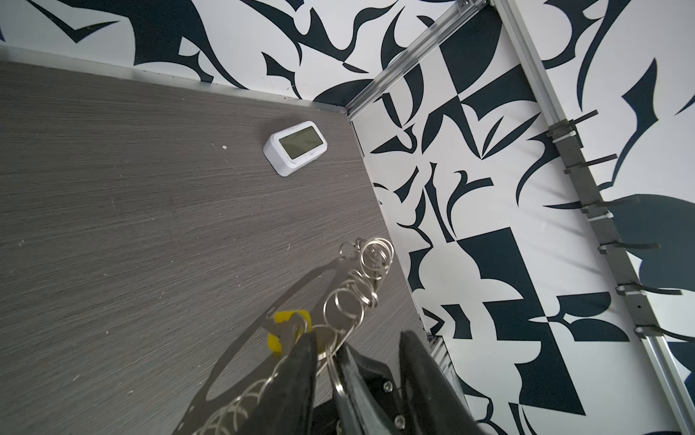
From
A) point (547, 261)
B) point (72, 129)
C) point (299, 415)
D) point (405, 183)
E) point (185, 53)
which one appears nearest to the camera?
point (299, 415)

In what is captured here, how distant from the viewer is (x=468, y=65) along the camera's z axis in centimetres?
58.5

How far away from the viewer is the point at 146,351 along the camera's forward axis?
30.3 centimetres

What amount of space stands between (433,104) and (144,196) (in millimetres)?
642

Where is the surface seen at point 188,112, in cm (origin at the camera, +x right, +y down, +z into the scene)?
(-29.6, -15.7, 42.5)

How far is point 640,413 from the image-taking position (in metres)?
0.488

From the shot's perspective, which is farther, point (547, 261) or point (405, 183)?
point (405, 183)

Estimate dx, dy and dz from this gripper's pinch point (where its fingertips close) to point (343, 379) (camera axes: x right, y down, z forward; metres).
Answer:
(-0.006, 0.030, 0.029)

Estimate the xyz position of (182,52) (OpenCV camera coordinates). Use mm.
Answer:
(-298, -248, 414)

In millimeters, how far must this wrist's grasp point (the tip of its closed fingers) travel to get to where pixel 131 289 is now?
363

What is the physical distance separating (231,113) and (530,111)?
627 millimetres

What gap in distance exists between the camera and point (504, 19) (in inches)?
20.06

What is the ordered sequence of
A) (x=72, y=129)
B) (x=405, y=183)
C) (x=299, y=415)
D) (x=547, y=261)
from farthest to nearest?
(x=405, y=183) → (x=547, y=261) → (x=72, y=129) → (x=299, y=415)

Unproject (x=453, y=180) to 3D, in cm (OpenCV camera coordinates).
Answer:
(25.7, -6.9, 64.8)

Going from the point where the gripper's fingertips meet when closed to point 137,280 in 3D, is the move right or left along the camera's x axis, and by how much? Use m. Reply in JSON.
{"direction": "left", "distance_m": 0.286}

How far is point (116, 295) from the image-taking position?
300 millimetres

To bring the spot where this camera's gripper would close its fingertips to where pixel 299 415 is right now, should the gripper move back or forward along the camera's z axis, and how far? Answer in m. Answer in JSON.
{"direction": "back", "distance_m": 0.023}

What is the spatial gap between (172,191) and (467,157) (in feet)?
2.045

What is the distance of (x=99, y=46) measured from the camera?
1.171 ft

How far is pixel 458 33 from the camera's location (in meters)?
0.588

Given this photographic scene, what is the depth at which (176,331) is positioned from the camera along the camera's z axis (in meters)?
0.328

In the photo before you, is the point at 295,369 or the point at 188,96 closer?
the point at 295,369

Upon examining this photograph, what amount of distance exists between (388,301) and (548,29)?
2.147 feet

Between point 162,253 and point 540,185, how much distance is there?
712 mm

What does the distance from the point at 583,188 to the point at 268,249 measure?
61.1 cm

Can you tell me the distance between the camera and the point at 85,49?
35.3 centimetres

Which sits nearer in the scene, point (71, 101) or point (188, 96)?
point (71, 101)
